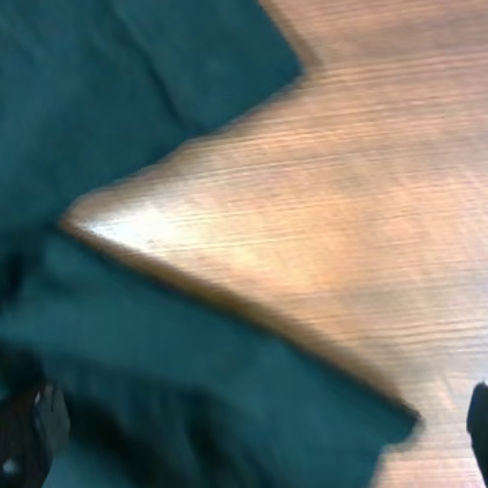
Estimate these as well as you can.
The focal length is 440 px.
1. Where does the cloth at x=16, y=99 sit, left or right, with respect to the gripper?
A) left
B) right
A)
2. Advance the TCP 28 cm along its approach direction: would it remain short of the cloth at x=16, y=99?
A) Yes
B) No
B)
